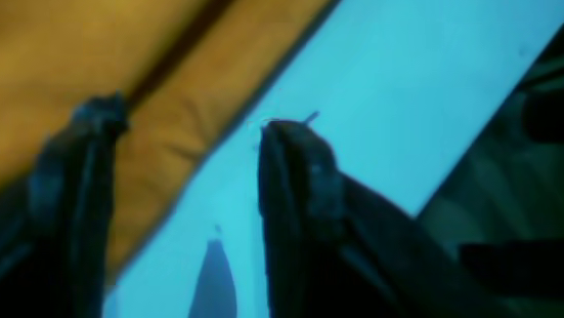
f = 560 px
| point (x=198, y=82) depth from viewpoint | 132 mm |
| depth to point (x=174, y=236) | 123 mm |
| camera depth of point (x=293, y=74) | 153 mm |
